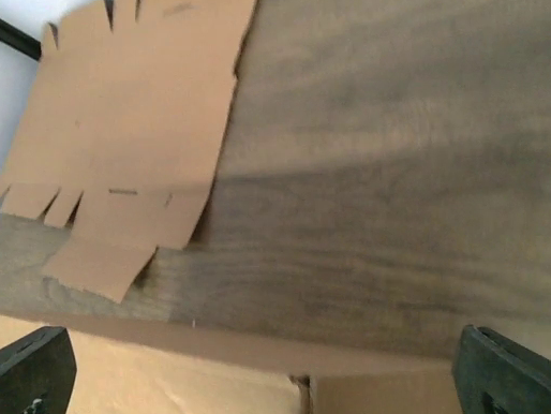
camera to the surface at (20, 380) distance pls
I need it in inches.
Depth: 3 in.
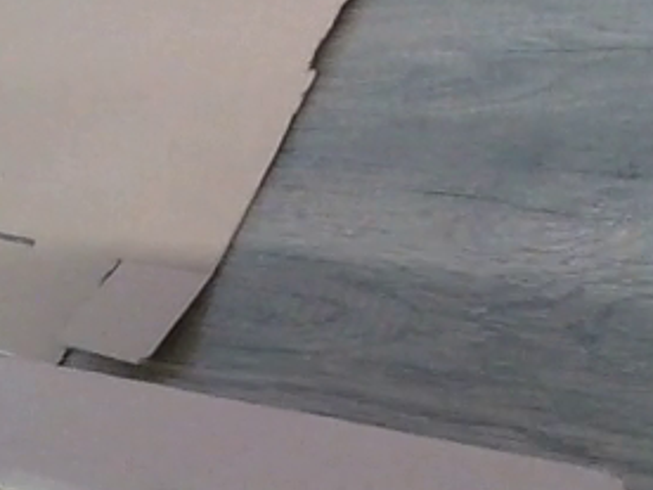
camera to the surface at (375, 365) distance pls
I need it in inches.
Depth: 15 in.
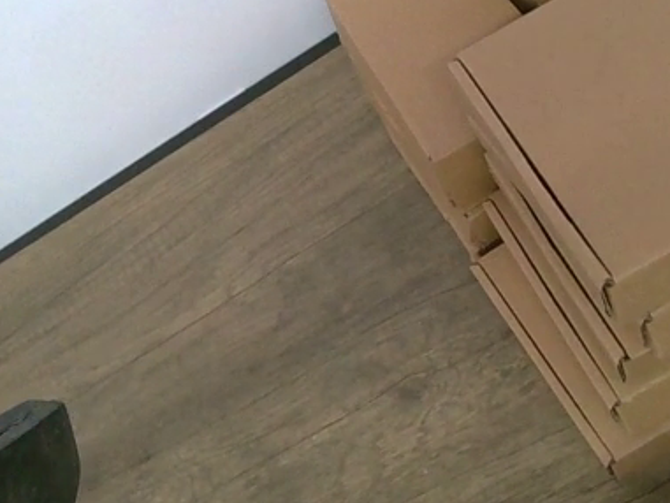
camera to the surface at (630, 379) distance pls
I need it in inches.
Depth: 12 in.
